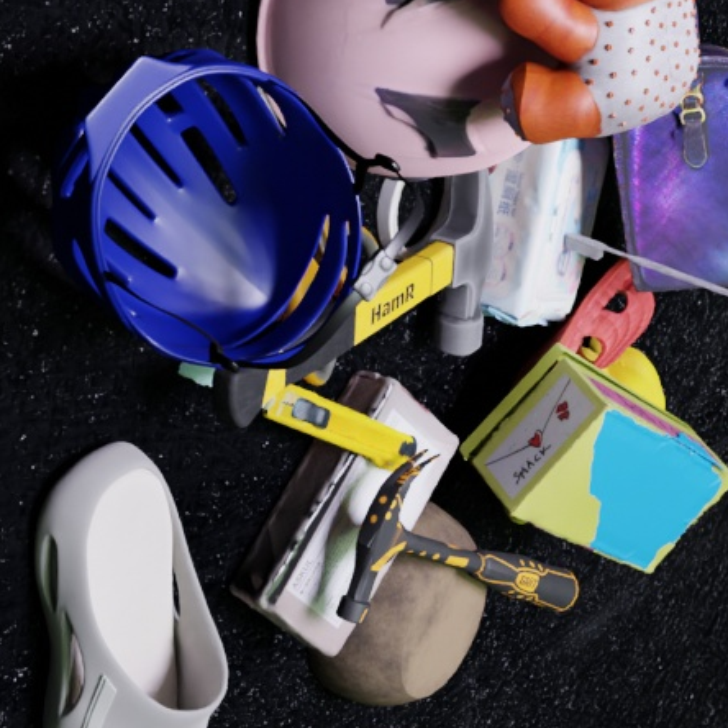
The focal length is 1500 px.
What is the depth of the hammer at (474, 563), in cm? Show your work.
Edge pixels: (338, 604), (579, 592)
Real span parallel to the image plane: about 18.0 cm
Span in the image = sqrt((579 - 338)^2 + (604 - 592)^2) = 241 px
Depth = focal length * real span / span in the image = 1500 * 18.0 / 241 = 112.0 cm
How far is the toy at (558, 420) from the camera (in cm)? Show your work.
Edge pixels: (480, 471), (650, 363)
Real span parallel to the image plane: about 18.0 cm
Span in the image = sqrt((650 - 480)^2 + (471 - 363)^2) = 201 px
Depth = focal length * real span / span in the image = 1500 * 18.0 / 201 = 134.3 cm
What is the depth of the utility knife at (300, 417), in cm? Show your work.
Edge pixels: (181, 374), (417, 445)
Real span parallel to the image plane: about 16.1 cm
Span in the image = sqrt((417 - 181)^2 + (445 - 374)^2) = 246 px
Depth = focal length * real span / span in the image = 1500 * 16.1 / 246 = 98.2 cm
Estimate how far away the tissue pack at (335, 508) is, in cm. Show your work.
Edge pixels: (414, 398), (279, 626)
Real span parallel to the image plane: about 18.7 cm
Span in the image = sqrt((414 - 279)^2 + (626 - 398)^2) = 265 px
Depth = focal length * real span / span in the image = 1500 * 18.7 / 265 = 105.8 cm
